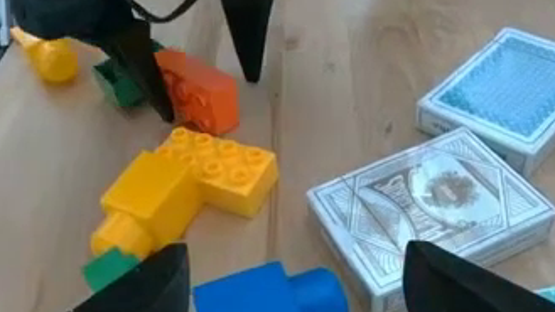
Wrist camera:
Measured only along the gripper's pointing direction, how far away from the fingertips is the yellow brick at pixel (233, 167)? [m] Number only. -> 0.168
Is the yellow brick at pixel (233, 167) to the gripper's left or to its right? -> left
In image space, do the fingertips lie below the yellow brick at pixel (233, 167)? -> yes
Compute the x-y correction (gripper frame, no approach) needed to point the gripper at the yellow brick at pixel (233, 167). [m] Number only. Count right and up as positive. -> -0.016, -0.043
